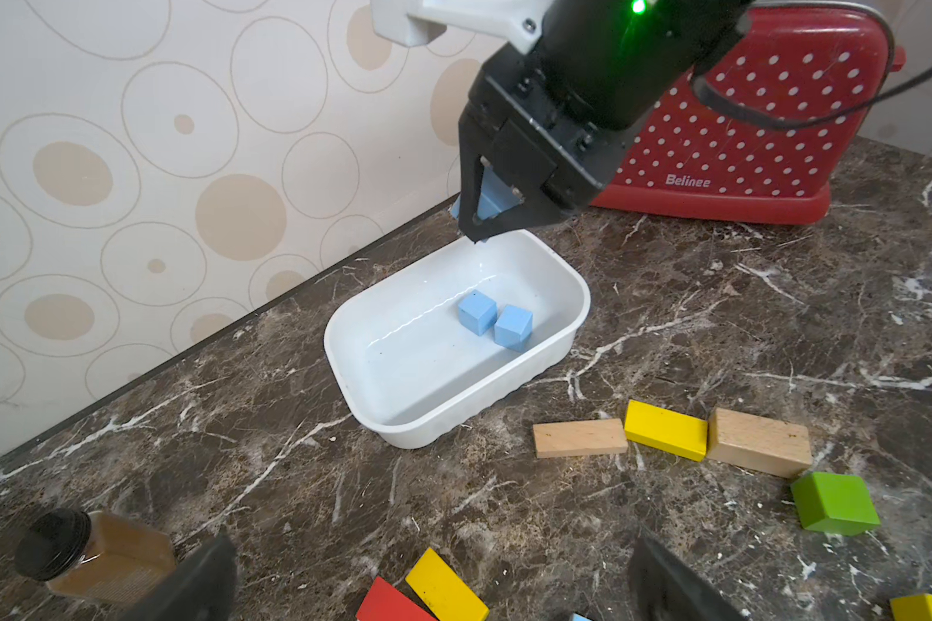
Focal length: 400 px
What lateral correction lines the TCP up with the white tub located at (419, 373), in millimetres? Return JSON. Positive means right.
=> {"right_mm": -15}
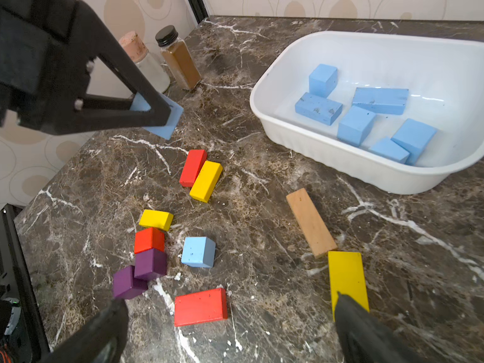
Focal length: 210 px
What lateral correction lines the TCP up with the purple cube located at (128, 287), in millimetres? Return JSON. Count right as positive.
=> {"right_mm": -130}
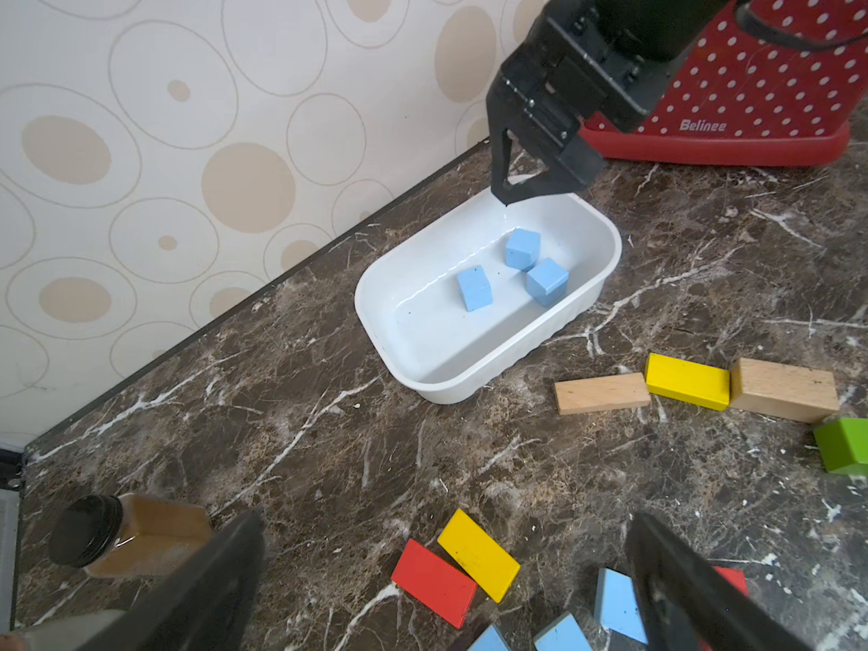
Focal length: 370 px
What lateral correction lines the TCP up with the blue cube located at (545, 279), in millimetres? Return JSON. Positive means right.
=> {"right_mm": 99}
